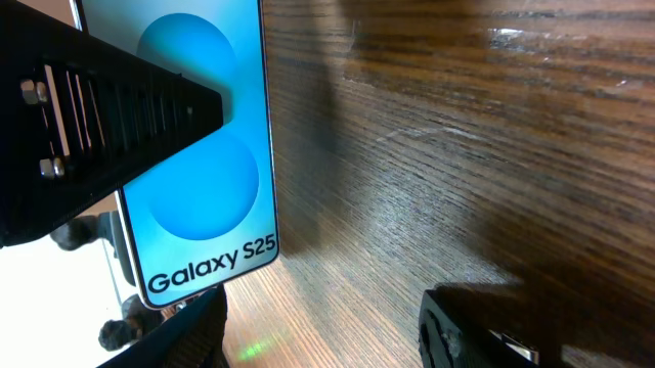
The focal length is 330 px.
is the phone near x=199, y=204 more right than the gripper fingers no
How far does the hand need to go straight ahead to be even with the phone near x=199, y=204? 0.052m
